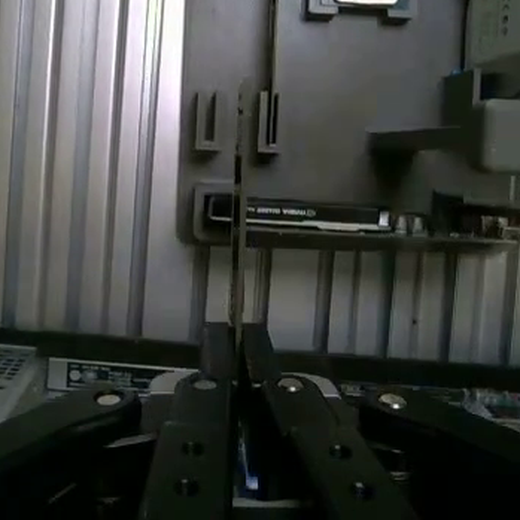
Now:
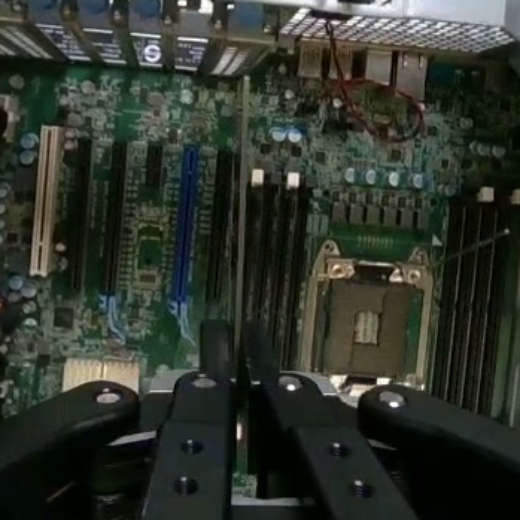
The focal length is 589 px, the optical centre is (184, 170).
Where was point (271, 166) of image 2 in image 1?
hidden
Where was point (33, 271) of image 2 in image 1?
out of view
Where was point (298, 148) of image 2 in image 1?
hidden
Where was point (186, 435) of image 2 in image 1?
on the gripper
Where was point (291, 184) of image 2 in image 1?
out of view
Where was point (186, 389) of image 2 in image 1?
on the gripper
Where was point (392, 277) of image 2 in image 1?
out of view
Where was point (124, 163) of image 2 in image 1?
hidden
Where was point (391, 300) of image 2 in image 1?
out of view
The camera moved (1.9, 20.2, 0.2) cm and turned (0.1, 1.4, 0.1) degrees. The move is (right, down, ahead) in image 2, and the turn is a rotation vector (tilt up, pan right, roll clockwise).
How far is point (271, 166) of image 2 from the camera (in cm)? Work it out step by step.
In image 1: hidden, so can't triangulate
Depth ≈ 35.1 cm
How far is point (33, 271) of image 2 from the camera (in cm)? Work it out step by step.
In image 1: out of view, so can't triangulate
Depth ≈ 33.7 cm
